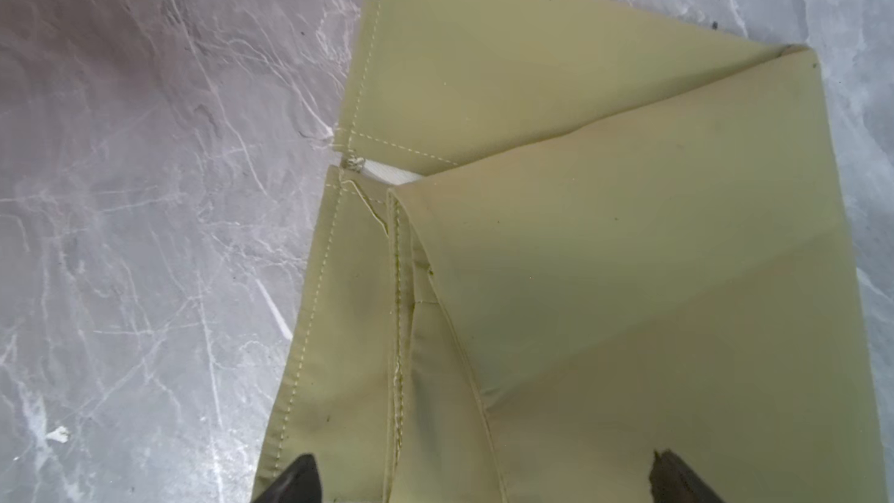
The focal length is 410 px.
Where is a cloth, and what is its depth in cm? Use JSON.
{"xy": [592, 301], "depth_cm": 16.0}
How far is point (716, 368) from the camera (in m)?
0.160
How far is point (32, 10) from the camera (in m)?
0.178
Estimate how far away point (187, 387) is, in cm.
16.6
